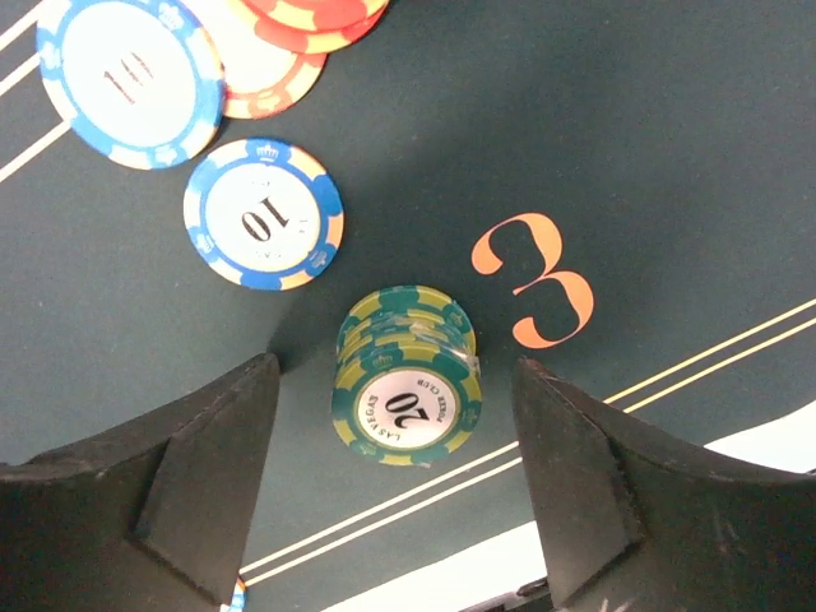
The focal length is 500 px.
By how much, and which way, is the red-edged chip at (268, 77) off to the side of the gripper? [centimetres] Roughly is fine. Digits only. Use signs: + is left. 3
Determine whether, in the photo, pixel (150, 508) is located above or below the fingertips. below
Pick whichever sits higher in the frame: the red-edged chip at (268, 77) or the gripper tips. the red-edged chip at (268, 77)
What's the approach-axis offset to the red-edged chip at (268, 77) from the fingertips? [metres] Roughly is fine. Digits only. 0.03
